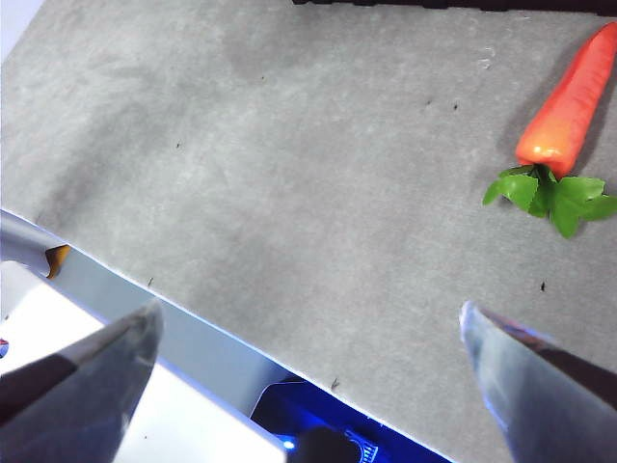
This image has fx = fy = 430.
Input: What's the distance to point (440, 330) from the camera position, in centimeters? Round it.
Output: 31 centimeters
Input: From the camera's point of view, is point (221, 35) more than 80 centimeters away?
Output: no
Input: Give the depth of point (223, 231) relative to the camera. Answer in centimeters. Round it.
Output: 42 centimeters
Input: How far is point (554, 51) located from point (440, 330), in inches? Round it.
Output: 10 inches
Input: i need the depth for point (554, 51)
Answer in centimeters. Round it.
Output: 35 centimeters
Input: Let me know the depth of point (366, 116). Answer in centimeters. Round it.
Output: 40 centimeters
